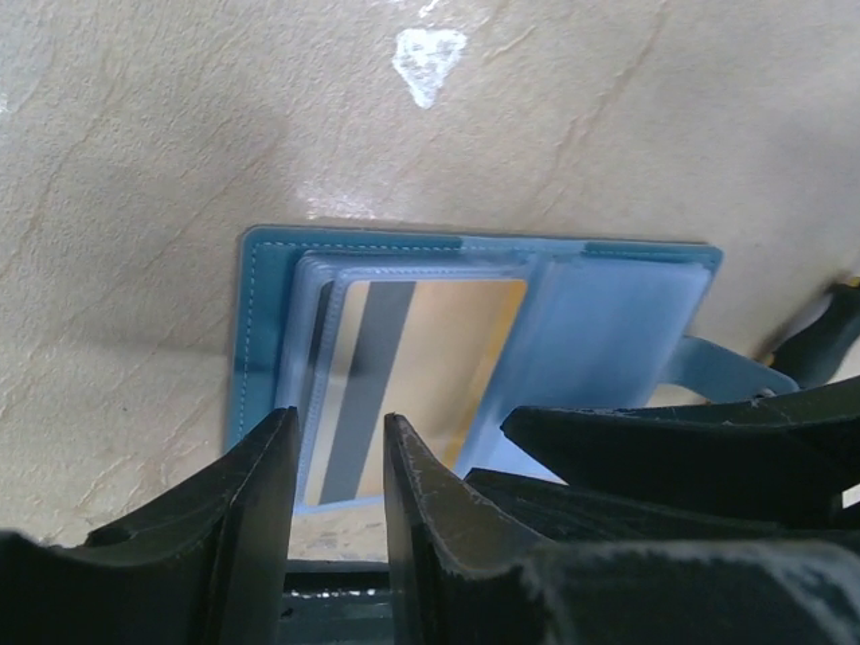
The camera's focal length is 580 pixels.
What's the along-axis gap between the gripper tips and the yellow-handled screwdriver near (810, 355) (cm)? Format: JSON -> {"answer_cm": 6.4}
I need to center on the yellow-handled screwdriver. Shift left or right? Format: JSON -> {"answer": "right"}
